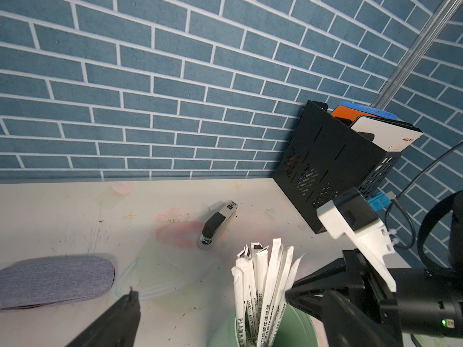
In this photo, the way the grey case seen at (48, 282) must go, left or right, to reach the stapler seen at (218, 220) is right.
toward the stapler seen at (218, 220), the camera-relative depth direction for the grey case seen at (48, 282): farther
